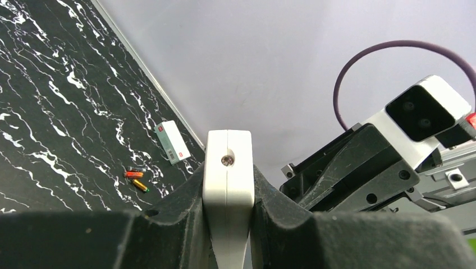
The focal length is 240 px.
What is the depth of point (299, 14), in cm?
63.3
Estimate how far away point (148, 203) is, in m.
0.530
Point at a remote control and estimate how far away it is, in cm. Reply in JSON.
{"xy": [227, 148], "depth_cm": 10.0}
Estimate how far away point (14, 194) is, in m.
0.338
